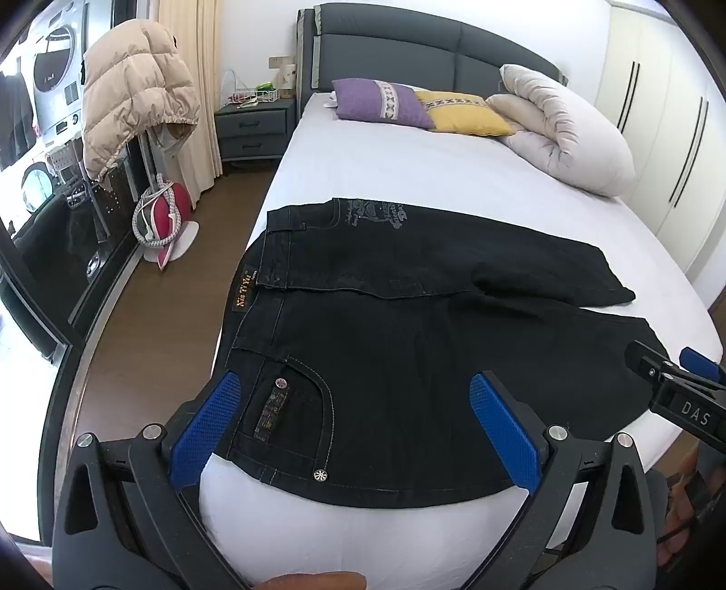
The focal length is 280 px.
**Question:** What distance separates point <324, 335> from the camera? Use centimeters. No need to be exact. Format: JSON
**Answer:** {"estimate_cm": 34}

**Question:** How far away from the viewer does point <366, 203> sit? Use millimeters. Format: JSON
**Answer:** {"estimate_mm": 552}

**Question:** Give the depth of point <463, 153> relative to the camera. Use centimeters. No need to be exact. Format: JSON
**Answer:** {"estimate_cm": 91}

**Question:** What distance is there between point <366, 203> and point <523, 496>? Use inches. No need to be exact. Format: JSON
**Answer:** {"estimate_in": 22}

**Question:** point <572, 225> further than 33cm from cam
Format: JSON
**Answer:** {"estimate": true}

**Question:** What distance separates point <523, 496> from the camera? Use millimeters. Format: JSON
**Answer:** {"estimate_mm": 223}

